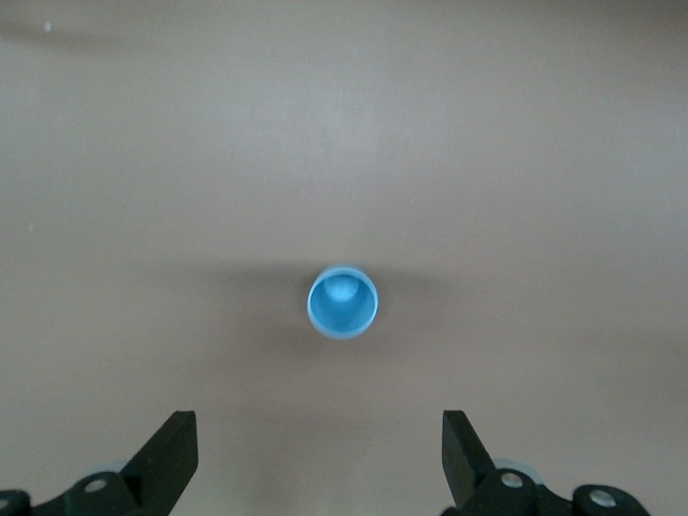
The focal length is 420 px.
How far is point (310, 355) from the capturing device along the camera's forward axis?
1.926ft

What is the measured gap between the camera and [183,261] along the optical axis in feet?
1.81

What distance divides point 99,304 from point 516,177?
58.2 cm

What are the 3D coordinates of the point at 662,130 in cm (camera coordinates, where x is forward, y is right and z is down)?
(54.2, 41.4, -17.3)

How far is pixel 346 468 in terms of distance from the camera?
2.056 feet

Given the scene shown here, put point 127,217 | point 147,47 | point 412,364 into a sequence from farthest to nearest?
1. point 412,364
2. point 127,217
3. point 147,47

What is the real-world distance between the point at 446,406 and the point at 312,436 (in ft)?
0.67

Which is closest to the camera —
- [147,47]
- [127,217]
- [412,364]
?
[147,47]

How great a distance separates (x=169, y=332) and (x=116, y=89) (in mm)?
316

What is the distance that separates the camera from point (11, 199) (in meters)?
0.52

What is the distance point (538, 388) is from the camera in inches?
24.15

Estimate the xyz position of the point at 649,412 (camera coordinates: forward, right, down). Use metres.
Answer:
(0.630, 0.462, 0.228)

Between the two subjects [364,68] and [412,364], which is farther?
[412,364]

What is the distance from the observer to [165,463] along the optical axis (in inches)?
4.88

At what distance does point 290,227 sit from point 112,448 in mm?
420

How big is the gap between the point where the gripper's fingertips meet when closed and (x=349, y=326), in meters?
0.37

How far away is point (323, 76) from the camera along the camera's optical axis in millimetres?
510

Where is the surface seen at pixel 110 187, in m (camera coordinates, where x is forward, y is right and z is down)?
(0.526, -0.302, -0.095)

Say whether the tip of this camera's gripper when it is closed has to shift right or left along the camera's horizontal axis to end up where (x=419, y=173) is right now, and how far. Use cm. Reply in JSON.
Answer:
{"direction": "right", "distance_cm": 10.4}

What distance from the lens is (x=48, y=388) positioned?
22.78 inches

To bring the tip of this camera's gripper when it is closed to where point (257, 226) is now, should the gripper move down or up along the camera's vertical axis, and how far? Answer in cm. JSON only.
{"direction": "up", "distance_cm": 11.0}

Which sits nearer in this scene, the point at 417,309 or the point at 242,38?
the point at 242,38

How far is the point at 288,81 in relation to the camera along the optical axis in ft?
1.67

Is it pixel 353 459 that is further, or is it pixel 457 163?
pixel 353 459

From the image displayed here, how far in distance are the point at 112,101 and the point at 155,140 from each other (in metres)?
0.07

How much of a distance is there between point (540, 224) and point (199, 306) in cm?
47.6

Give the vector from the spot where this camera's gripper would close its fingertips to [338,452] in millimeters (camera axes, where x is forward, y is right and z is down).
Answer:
(456, -4, 221)
